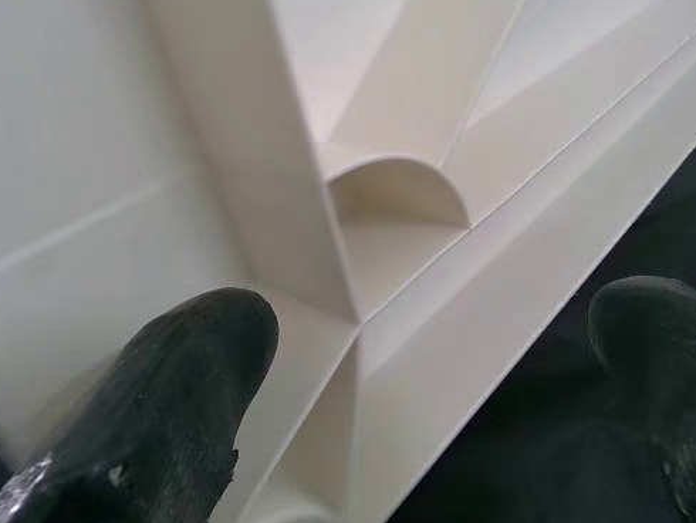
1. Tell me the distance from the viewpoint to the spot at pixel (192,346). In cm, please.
7.6
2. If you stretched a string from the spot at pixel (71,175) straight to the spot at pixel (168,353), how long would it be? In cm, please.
3.7
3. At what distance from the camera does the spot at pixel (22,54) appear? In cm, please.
8.3
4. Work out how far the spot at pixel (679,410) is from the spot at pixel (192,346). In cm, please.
6.6
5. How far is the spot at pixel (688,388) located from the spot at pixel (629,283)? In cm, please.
2.0
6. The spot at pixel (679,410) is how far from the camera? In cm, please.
7.5
